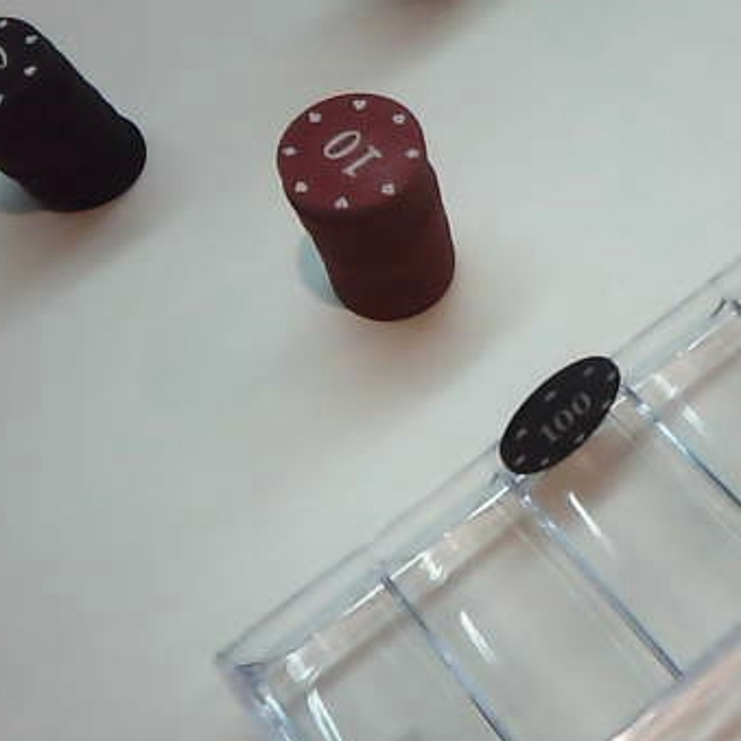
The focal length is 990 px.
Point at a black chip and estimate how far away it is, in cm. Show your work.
Location: (571, 403)
Opposite edges: (508, 467), (612, 363)
Size in the image = √((612 − 508)² + (467 − 363)²) = 147 px
Actual size ≈ 3.7 cm
Distance = focal length × actual size / size in the image = 990 × 3.7 / 147 = 24.9 cm
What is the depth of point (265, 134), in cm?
33.2
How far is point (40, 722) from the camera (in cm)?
25.2
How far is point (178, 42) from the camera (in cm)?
35.4
